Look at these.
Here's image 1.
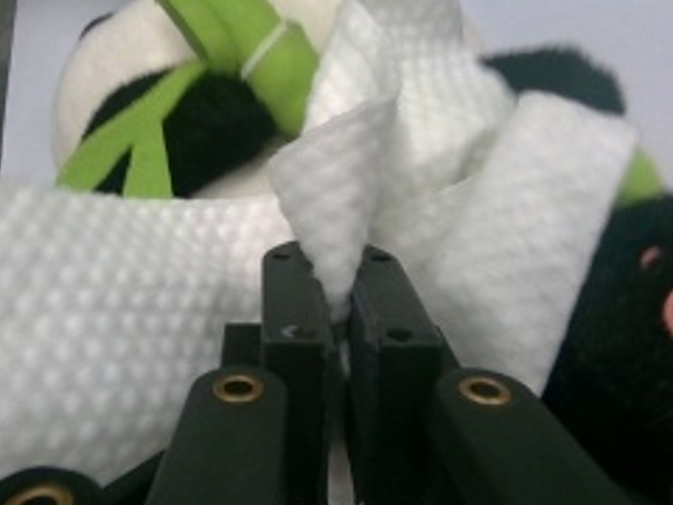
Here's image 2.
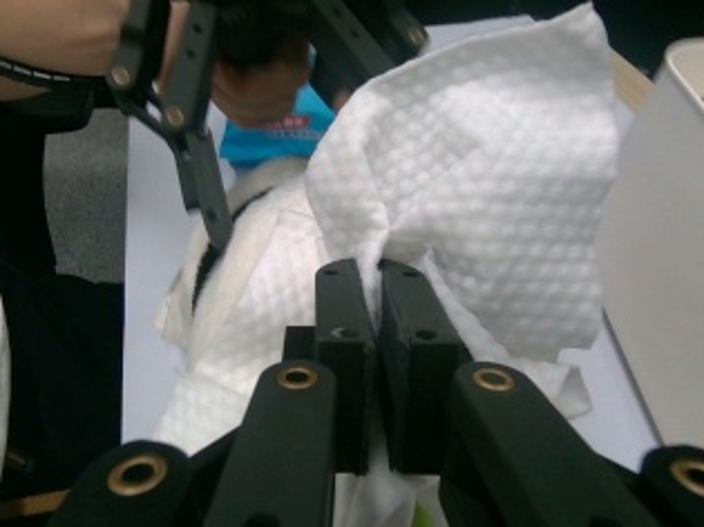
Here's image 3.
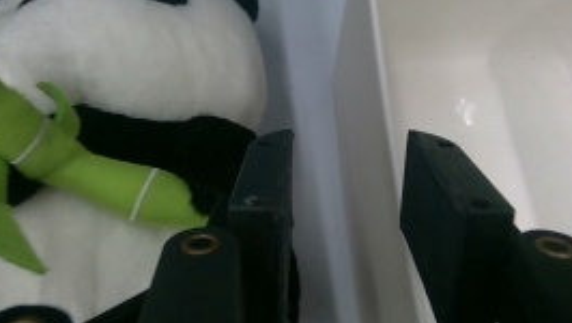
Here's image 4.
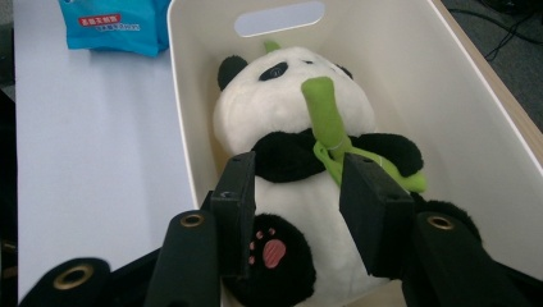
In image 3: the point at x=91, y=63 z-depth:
175 millimeters
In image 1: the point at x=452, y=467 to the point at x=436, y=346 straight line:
16 millimeters
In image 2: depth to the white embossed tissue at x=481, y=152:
108 millimeters
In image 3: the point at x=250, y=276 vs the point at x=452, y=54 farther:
The point at x=452, y=54
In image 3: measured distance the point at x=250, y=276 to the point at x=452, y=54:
241 millimeters
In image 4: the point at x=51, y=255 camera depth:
270 millimeters
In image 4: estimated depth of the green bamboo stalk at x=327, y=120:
151 millimeters
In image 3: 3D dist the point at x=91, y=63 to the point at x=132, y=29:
20 millimeters
